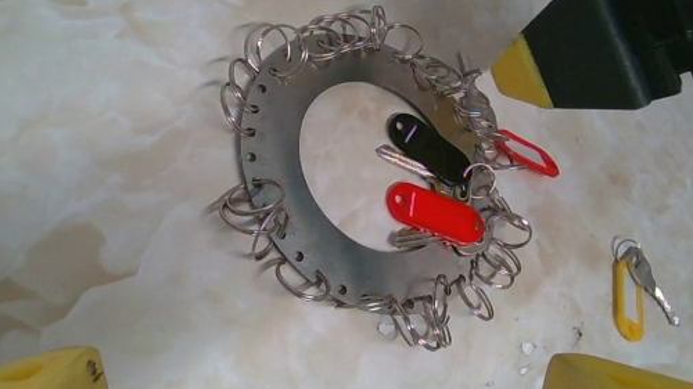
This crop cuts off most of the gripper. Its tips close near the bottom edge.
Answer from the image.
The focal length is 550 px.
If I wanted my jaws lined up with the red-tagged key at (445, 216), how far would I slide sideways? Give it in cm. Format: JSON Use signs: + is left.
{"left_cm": -5.7}
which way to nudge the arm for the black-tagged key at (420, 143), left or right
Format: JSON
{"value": "right"}
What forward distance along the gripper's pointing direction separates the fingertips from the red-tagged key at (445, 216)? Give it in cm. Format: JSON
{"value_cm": 15.6}
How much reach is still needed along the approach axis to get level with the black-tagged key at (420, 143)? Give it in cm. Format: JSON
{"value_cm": 18.4}
